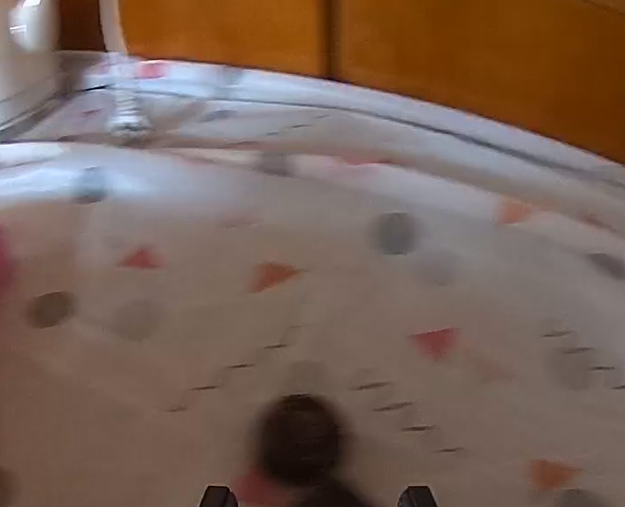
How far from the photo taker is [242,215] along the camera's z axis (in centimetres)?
36.2

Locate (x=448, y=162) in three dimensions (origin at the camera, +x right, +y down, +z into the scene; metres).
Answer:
(0.101, -0.070, 0.397)

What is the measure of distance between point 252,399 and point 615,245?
0.793 ft

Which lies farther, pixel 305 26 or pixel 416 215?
pixel 305 26

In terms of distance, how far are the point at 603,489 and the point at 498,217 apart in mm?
177

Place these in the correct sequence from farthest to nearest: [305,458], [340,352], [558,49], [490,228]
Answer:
[558,49]
[490,228]
[340,352]
[305,458]

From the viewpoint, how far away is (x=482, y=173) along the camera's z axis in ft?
1.264

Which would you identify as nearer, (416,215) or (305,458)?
(305,458)

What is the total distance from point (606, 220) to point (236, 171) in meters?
0.265

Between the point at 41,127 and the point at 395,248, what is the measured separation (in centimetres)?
38.0

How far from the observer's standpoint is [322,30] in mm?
453

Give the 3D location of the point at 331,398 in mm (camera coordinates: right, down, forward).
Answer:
(10, 71, 260)

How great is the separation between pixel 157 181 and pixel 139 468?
0.702 ft

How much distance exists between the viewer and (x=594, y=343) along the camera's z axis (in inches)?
11.28

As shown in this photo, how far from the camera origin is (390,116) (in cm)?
43.9

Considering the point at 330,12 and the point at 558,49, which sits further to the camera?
the point at 330,12

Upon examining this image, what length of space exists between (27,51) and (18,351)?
0.344 m

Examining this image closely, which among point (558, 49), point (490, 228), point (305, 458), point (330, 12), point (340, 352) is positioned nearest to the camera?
point (305, 458)

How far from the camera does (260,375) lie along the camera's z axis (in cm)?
26.8

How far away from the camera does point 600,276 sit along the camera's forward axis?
0.999 ft

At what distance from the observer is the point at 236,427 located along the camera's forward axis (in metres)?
0.244

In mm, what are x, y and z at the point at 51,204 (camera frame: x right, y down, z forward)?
(-195, -43, 376)

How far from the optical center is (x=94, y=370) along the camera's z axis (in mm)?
266
